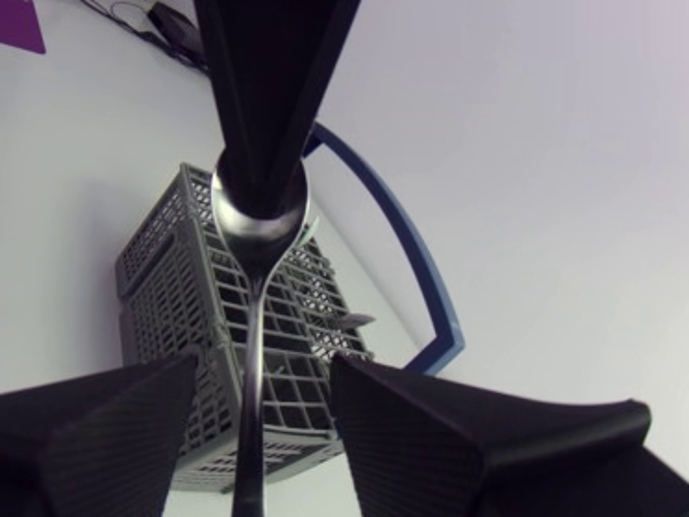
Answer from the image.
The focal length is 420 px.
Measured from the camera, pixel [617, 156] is 63.5 cm away.
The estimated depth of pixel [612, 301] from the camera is 64.8 cm.
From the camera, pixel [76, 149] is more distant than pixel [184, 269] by 13.0 cm.
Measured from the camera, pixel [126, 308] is 29.9 cm away.
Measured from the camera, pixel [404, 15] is 80.3 cm away.
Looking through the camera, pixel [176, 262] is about 26.9 cm away.
